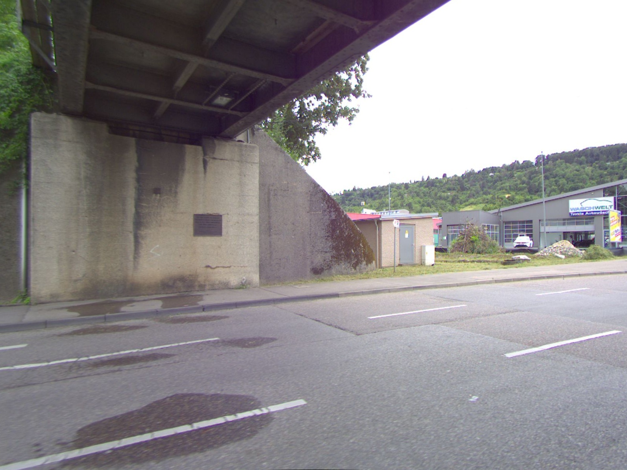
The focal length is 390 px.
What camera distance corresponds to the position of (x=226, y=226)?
11.6m

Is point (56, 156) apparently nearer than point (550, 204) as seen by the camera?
Yes

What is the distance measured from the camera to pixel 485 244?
3272 cm

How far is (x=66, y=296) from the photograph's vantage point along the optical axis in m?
9.13

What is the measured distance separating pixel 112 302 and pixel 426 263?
51.5ft

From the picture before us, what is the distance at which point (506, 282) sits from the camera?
521 inches

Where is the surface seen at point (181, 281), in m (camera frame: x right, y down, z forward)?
(-3.75, 1.27, 10.96)

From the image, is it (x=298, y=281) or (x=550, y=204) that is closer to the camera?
(x=298, y=281)

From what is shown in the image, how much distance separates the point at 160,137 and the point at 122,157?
111 cm

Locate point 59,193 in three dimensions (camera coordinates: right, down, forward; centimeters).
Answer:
(-615, -96, 941)

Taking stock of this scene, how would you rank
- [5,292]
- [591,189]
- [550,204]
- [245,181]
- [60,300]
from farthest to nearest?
[550,204], [591,189], [245,181], [5,292], [60,300]

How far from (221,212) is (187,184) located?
4.10 ft

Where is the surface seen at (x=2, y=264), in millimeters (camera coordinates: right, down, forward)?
(-7441, 679, 9286)

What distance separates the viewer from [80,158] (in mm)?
9663

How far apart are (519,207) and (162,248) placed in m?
62.1

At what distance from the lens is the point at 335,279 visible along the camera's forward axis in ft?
42.0

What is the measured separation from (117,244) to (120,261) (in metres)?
0.43

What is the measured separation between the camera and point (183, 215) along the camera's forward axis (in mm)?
10983

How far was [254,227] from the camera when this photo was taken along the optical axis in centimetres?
1215

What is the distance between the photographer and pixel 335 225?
15.0m

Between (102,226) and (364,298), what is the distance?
689 cm

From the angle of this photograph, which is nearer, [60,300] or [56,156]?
[60,300]

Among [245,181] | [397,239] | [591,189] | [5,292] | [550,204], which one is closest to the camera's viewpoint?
[5,292]
